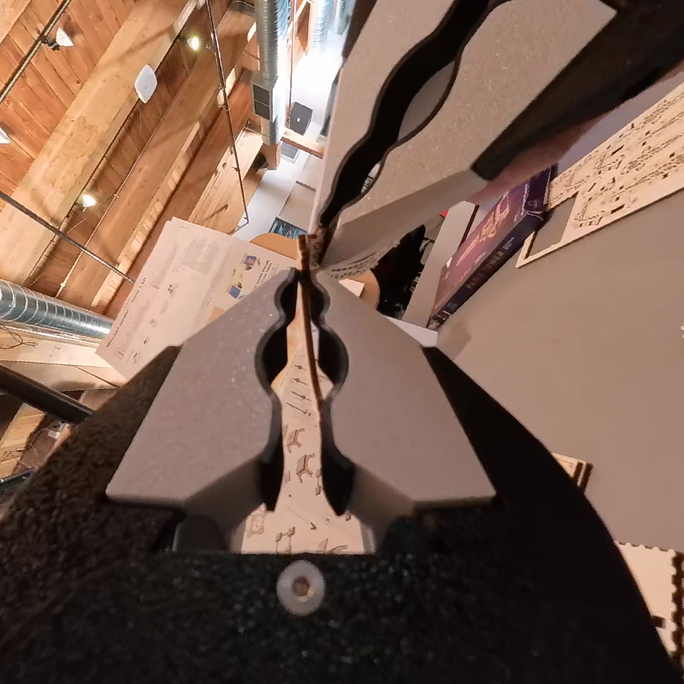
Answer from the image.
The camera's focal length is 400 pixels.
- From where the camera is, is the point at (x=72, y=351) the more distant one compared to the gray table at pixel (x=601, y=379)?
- yes
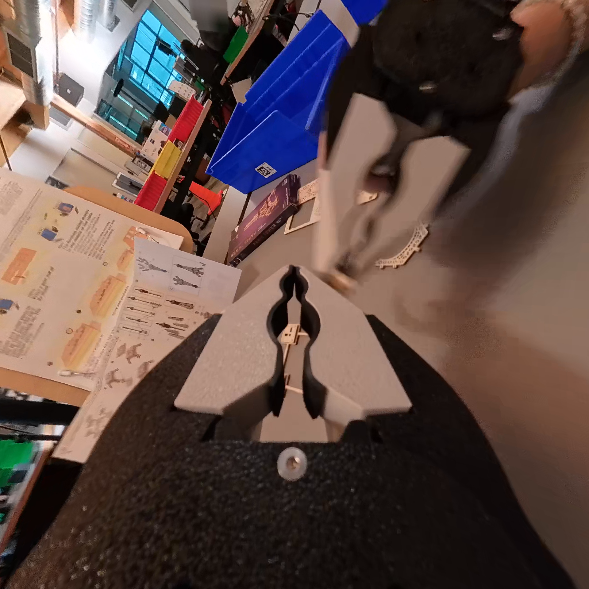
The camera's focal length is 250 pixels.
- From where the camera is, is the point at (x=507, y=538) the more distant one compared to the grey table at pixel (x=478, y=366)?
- no
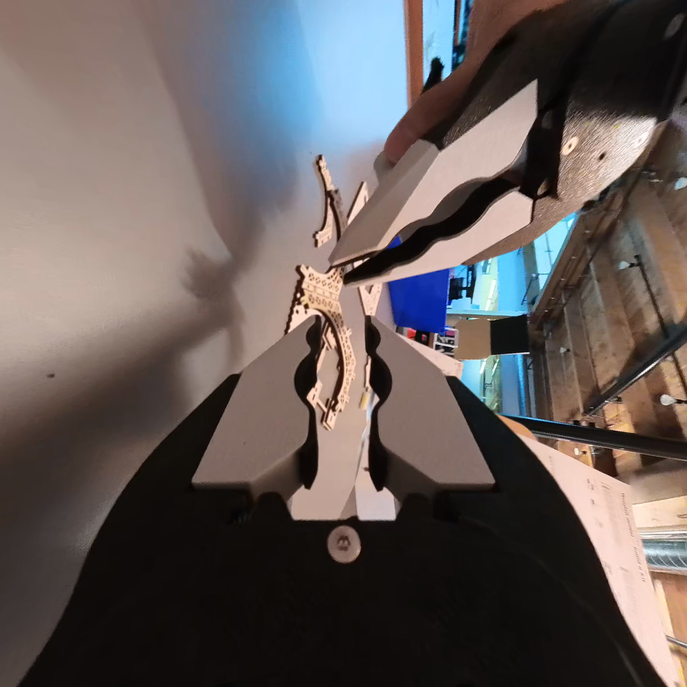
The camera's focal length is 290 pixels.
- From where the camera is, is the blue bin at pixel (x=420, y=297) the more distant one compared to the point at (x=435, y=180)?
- yes
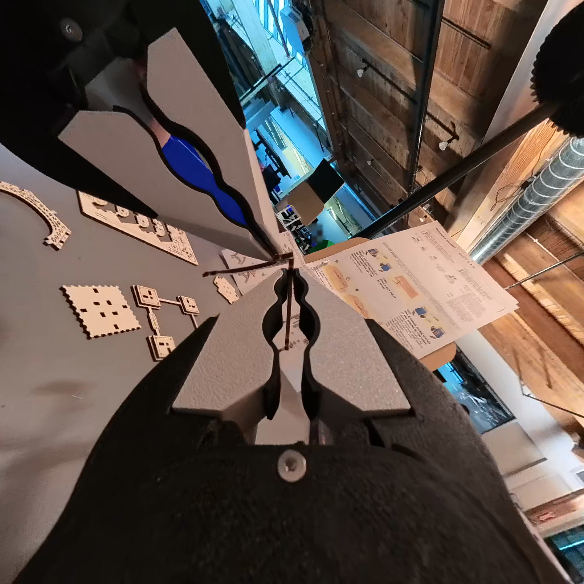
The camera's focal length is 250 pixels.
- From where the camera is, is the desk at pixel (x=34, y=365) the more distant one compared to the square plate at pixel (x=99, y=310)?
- no
